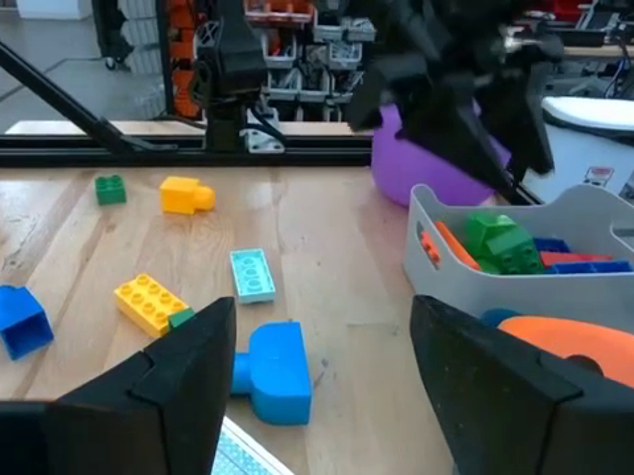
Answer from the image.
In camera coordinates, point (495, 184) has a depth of 28.6 cm.
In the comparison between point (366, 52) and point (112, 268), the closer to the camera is point (112, 268).
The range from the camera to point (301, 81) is 209.0 cm.
